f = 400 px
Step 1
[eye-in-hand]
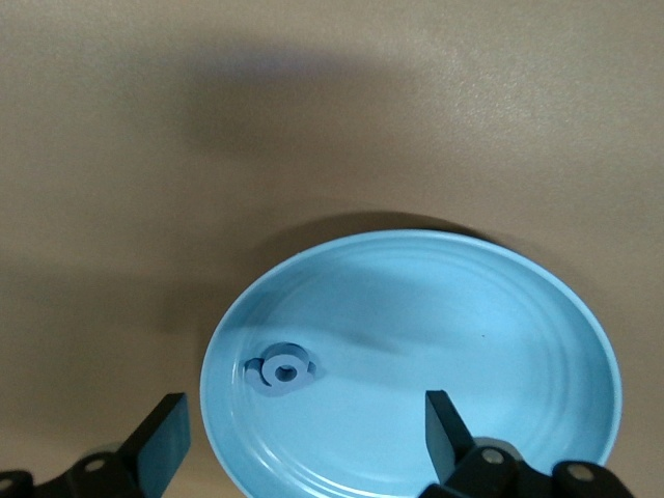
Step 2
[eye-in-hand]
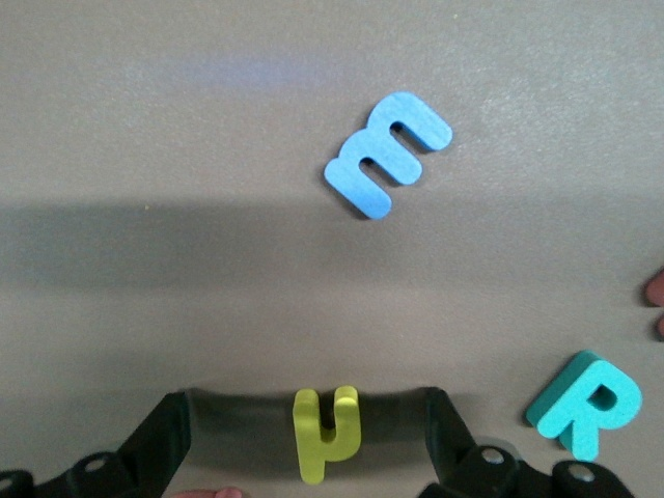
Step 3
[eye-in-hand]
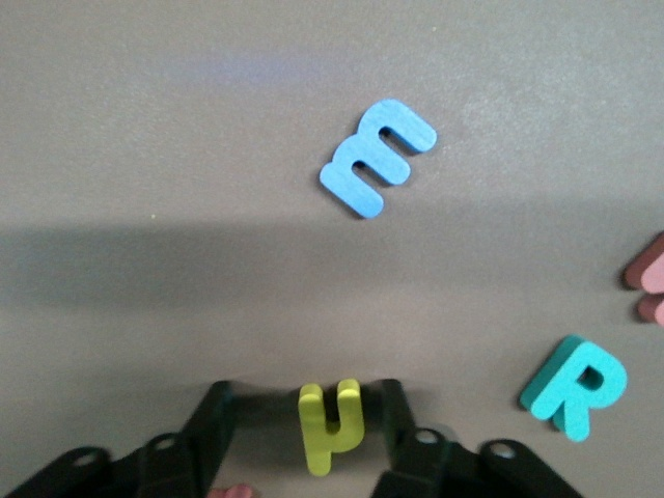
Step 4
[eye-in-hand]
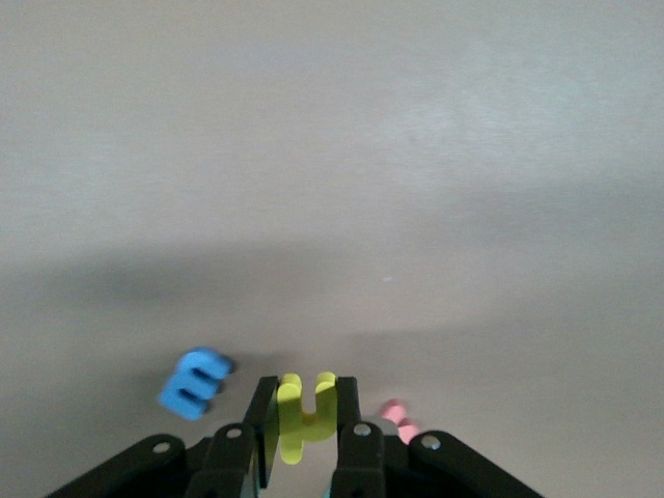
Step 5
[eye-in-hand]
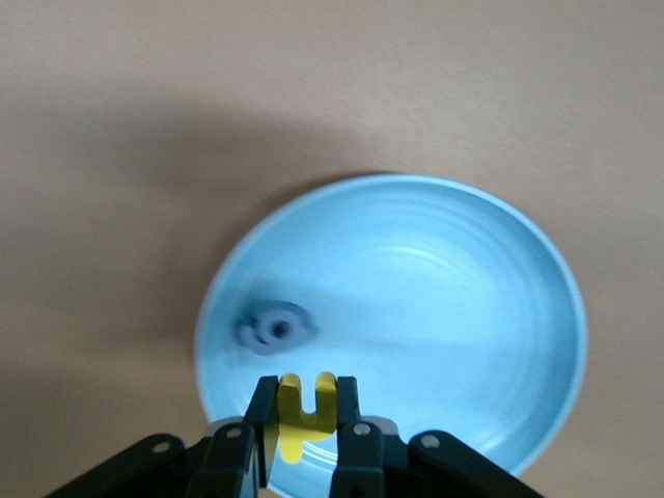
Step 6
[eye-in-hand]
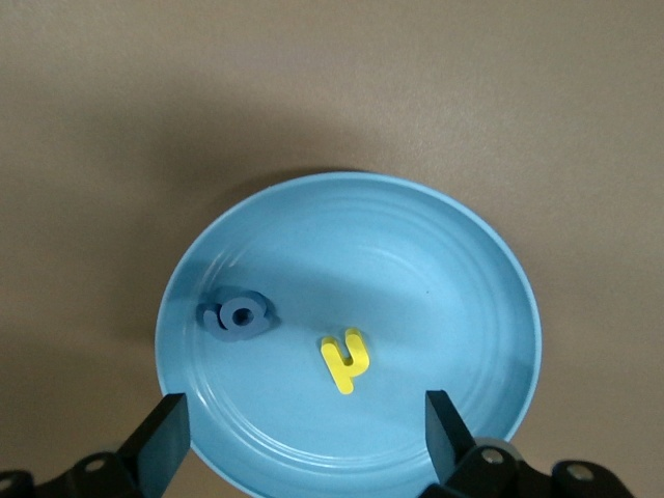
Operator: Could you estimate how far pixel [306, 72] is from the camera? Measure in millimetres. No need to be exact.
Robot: 192
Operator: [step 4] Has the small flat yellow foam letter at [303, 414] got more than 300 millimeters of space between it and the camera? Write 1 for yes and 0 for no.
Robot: 0
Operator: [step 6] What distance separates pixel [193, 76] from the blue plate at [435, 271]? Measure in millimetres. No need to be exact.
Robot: 156
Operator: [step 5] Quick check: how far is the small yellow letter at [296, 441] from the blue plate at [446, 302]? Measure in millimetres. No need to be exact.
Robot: 109
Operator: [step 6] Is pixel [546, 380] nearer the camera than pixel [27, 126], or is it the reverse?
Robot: pixel [27, 126]
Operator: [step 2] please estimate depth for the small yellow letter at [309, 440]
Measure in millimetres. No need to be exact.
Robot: 140
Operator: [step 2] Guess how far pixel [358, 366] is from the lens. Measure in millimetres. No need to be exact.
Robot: 143
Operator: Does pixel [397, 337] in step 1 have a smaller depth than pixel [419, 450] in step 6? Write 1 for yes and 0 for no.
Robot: 1
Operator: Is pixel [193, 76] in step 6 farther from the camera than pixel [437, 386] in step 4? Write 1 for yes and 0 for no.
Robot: 0
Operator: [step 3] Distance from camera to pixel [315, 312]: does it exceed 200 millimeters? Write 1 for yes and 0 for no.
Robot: 0
